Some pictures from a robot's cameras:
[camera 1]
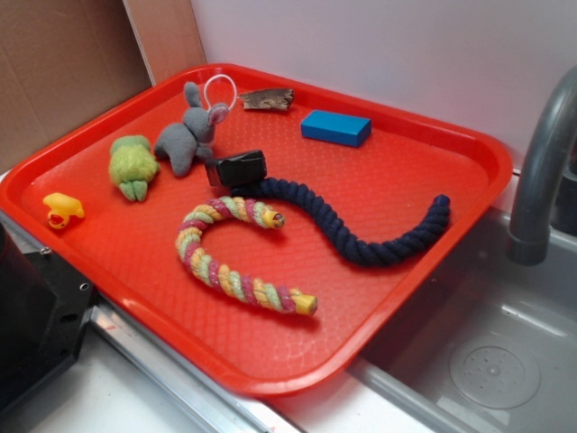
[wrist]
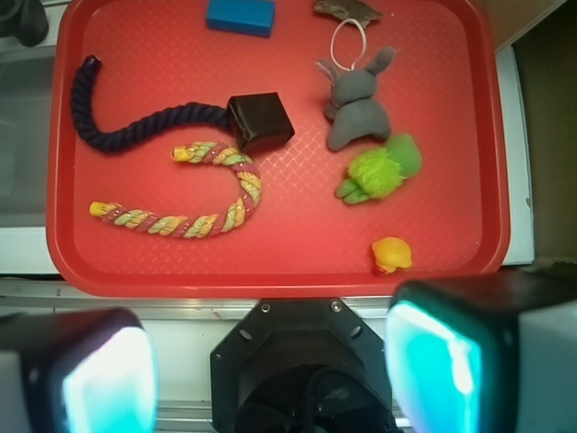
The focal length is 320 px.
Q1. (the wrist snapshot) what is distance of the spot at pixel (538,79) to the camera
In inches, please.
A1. 11.7

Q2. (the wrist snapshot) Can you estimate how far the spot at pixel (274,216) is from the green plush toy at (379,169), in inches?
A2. 3.8

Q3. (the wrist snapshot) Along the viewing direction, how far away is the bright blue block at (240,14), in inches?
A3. 11.2

